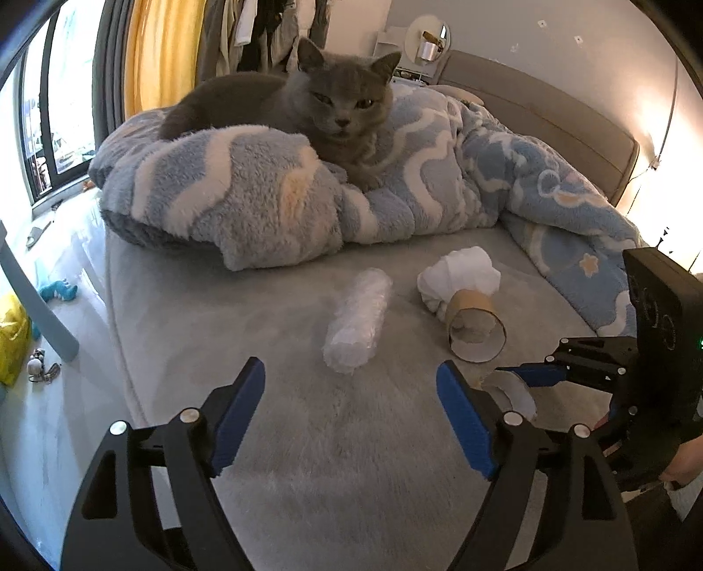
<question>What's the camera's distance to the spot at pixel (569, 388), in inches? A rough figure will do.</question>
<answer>7</answer>
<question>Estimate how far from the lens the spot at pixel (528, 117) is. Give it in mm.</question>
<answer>1138</answer>
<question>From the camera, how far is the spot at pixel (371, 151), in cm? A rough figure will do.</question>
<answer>29</answer>
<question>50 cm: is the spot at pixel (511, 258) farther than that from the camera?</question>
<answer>no</answer>
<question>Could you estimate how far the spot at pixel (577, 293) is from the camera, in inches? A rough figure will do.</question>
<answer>11</answer>
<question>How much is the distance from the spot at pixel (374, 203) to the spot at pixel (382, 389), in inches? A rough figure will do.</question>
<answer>6</answer>
